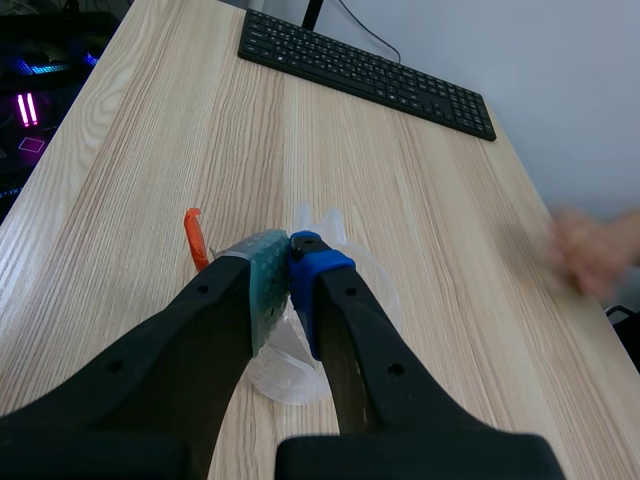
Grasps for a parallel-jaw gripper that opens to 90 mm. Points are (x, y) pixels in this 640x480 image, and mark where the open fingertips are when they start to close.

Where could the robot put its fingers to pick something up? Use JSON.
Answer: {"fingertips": [[154, 256], [218, 256]]}

